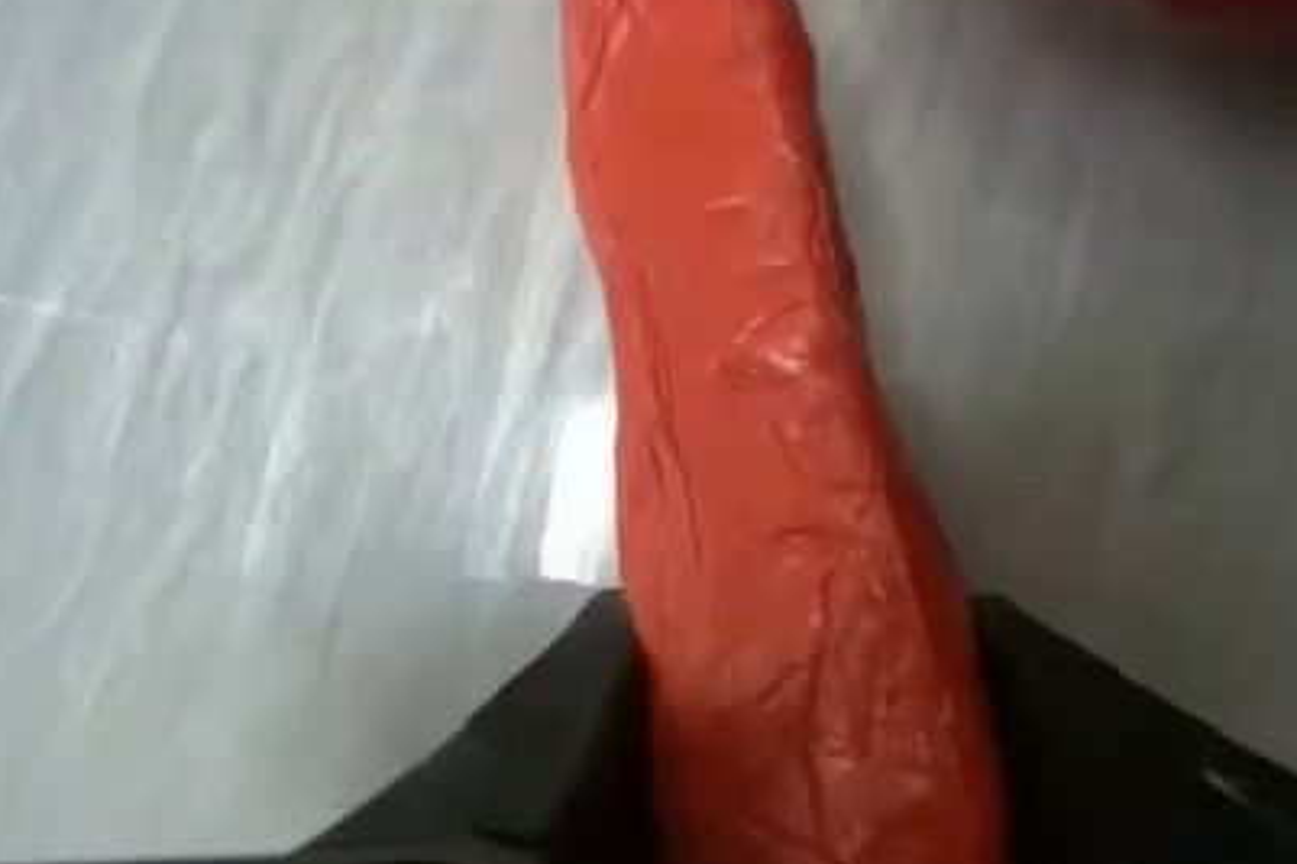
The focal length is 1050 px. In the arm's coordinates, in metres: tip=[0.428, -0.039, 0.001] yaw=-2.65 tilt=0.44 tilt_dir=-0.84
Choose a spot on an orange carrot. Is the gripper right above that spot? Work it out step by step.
Orange carrot: pixel (755, 432)
Where the gripper would land: (812, 652)
Offset right in the picture ≈ -0.004 m
Offset up in the picture ≈ 0.020 m
Picture right, in the arm's axes = (cos(yaw), sin(yaw)) = (cos(-2.65), sin(-2.65)) = (-0.882, -0.472)
Picture up, in the arm's axes = (-sin(yaw), cos(yaw)) = (0.472, -0.882)
Move = offset right × picture right + offset up × picture up = -0.004 × (-0.882, -0.472) + 0.020 × (0.472, -0.882) = (0.013, -0.016) m
Goal = tip + move = (0.428, -0.039) + (0.013, -0.016) = (0.441, -0.055) m
Distance to move = √(0.013² + (-0.016)²) = 0.021 m
Lined up (within 0.02 m)? 0.021 ≥ 0.02, so no
